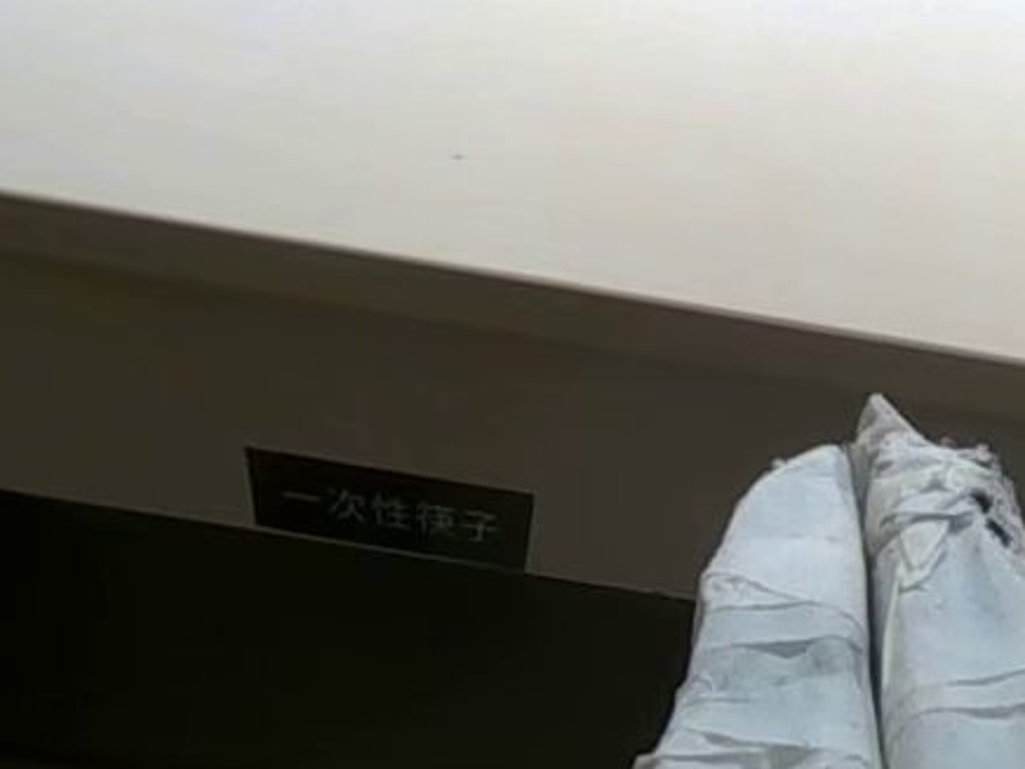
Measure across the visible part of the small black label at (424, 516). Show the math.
Actual size ≈ 6.6 cm
Endpoints: (249, 487), (529, 534)
Size in the image = √((529 - 249)² + (534 - 487)²) = 284 px
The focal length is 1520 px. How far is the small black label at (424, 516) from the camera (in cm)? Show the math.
Distance = focal length · actual size / size in the image = 1520 · 6.6 / 284 = 35.3 cm
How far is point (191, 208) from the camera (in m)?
0.294
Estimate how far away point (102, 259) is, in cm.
29.8
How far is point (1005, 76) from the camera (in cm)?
36.6
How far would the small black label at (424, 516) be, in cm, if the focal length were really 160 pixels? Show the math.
Distance = focal length · actual size / size in the image = 160 · 6.6 / 284 = 3.7 cm
